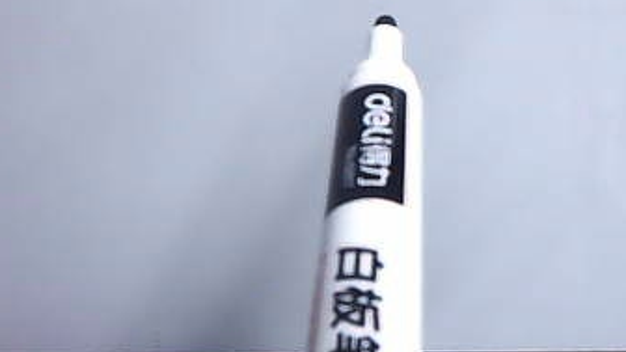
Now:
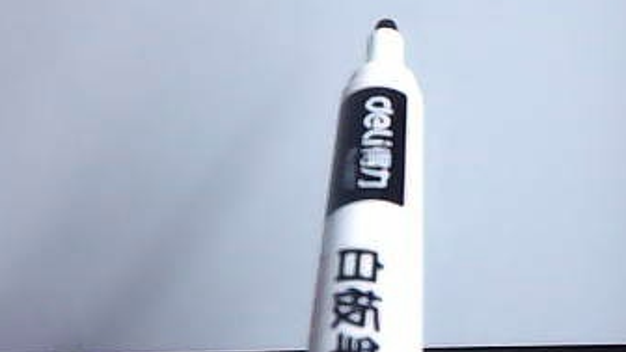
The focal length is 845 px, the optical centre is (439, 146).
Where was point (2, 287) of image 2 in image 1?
[189, 293]
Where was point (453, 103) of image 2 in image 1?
[617, 100]
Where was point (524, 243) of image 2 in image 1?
out of view
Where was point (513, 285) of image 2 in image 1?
out of view
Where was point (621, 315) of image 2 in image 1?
out of view
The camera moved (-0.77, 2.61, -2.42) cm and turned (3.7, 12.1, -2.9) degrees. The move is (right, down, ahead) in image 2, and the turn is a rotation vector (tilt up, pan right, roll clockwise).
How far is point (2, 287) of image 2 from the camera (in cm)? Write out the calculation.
Same point in image 1: (189, 293)
Lens distortion: small
Without the rotation = (189, 293) rotated by (-3.7, -12.1, 2.9) degrees = (-36, 348)
Shift in y = 348 − 287 = 61 px
Pixels from centre = 348 − 146 = 202 px
Depth = (focal length × move down − pixels from centre × move ahead) / shift = (845 × 2.61 − 202 × (-2.42)) / 61 = (2205.45 − (-488.84)) / 61 = 2694.29 / 61 = 44.2 cm
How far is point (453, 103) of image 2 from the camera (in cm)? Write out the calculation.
Same point in image 1: (617, 100)
Lens distortion: small
Without the rotation = (617, 100) rotated by (-3.7, -12.1, 2.9) degrees = (437, 160)
Shift in y = 160 − 103 = 57 px
Pixels from centre = 160 − 146 = 14 px
Depth = (focal length × move down − pixels from centre × move ahead) / shift = (845 × 2.61 − 14 × (-2.42)) / 57 = (2205.45 − (-33.88)) / 57 = 2239.33 / 57 = 39.3 cm
